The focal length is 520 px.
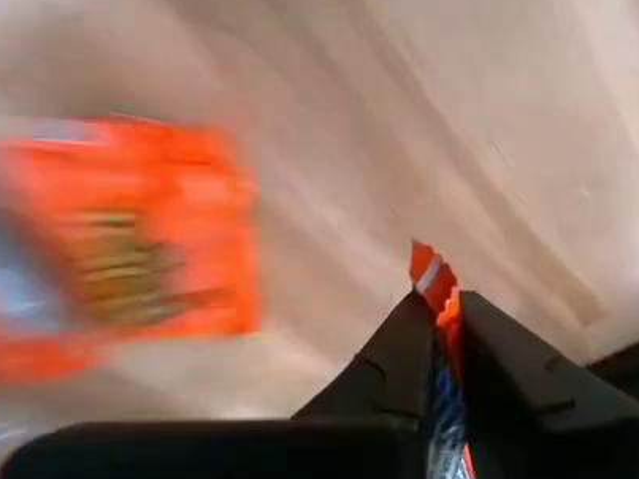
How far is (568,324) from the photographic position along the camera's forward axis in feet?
0.582

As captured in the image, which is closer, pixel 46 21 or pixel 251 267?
pixel 46 21

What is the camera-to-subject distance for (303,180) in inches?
5.48

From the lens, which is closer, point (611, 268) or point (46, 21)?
point (46, 21)

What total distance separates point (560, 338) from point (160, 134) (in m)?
0.151

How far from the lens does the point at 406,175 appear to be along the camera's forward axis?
0.452ft

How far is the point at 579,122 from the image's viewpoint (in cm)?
12.7

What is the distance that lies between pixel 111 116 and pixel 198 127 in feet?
0.064

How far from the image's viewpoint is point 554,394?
61 millimetres

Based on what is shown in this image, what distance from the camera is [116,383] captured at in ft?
0.628

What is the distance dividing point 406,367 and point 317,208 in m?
0.080

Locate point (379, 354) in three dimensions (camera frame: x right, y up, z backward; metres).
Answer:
(0.009, -0.017, -0.075)

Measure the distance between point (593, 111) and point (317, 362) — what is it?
12.2 cm

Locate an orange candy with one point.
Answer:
(433, 275)

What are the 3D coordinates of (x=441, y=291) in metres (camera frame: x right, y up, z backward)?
(0.023, -0.010, -0.095)

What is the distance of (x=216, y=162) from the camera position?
12.4 cm

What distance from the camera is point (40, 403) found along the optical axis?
197 millimetres
